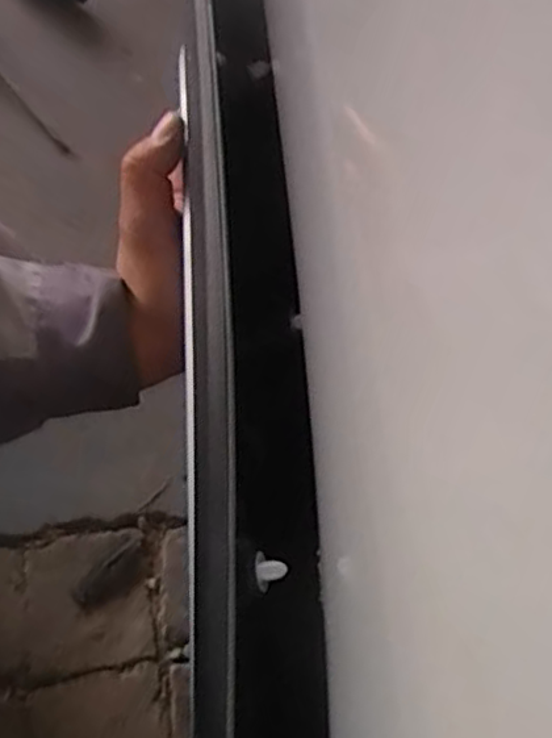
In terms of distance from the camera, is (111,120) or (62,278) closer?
(62,278)

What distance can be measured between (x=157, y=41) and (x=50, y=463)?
0.507 meters

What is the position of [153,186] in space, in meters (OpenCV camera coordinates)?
(-0.058, -0.086, 0.373)

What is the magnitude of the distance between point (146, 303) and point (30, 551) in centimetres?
40.0

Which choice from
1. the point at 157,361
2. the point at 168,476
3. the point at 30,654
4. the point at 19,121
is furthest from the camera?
the point at 19,121

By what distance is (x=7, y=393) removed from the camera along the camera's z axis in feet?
1.276

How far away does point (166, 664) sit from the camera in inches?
26.52

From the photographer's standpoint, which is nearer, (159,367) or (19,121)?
(159,367)

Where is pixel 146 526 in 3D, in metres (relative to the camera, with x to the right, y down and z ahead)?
(-0.121, 0.148, 0.718)

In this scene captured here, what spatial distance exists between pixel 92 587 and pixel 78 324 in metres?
0.385

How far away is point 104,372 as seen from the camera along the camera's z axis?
1.313 feet

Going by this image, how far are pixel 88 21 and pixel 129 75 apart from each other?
0.276 feet

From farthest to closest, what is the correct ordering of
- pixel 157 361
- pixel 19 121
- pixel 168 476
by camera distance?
pixel 19 121 → pixel 168 476 → pixel 157 361

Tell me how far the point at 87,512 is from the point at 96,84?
19.44 inches

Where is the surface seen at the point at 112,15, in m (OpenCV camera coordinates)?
(-0.190, -0.409, 0.928)

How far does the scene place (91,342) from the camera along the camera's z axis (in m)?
0.386

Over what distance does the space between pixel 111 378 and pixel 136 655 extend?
37.1cm

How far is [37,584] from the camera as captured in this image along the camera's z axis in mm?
685

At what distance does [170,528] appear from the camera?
2.357ft

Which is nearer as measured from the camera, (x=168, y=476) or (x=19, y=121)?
(x=168, y=476)

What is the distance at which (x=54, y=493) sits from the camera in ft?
2.354

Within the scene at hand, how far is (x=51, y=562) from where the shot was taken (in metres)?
0.695

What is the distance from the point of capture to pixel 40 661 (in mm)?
661
